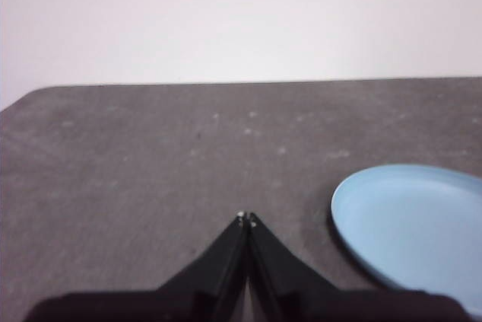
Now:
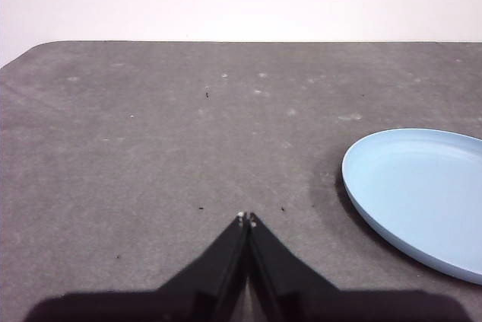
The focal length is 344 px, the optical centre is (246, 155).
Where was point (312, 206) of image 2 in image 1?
[304, 246]
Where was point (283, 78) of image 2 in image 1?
[273, 117]
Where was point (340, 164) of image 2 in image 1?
[330, 201]
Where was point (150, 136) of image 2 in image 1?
[143, 179]
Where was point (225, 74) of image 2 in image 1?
[216, 115]
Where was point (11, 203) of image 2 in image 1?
[4, 252]
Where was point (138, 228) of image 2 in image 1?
[131, 274]
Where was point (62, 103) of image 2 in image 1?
[57, 148]
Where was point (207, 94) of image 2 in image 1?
[199, 135]
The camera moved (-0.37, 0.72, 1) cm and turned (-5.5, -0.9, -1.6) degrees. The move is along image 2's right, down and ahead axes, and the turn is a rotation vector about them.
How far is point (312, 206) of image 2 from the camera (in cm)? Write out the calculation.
In image 1: (304, 246)
Lens distortion: small
Without the rotation = (304, 246) rotated by (5.5, 0.9, 1.6) degrees = (306, 213)
Disparity in y = 213 - 206 = 7 px, too small to triangulate
Depth by eye ≈ 31.4 cm
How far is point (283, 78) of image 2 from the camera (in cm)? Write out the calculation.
In image 1: (273, 117)
Lens distortion: small
Without the rotation = (273, 117) rotated by (5.5, 0.9, 1.6) degrees = (280, 84)
Disparity in y = 84 - 78 = 6 px, too small to triangulate
Depth by eye ≈ 58.3 cm
